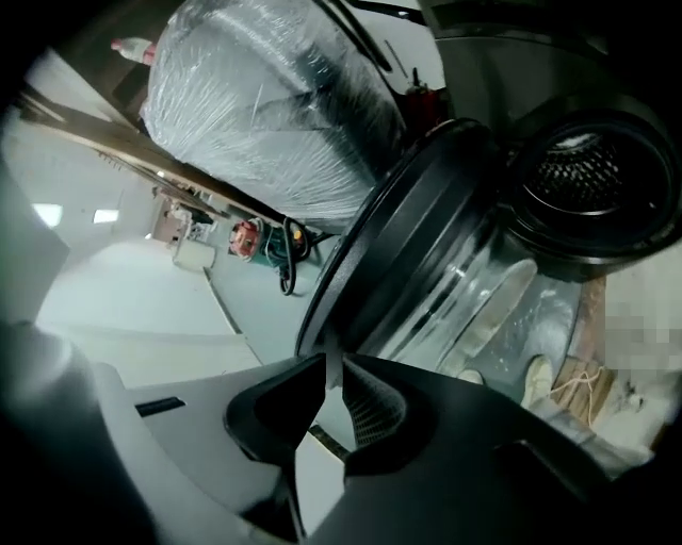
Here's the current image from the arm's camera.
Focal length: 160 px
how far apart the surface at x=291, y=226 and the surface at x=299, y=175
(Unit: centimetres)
It's about 63.4 cm.
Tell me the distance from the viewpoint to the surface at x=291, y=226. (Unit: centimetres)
Looks like 105.1 cm.
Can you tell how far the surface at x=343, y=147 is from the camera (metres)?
It's 0.368 m away.
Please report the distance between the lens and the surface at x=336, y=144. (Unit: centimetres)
It's 35.5 cm away.
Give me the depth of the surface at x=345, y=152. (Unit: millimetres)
Close to 382 mm.
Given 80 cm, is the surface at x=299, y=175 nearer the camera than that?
Yes
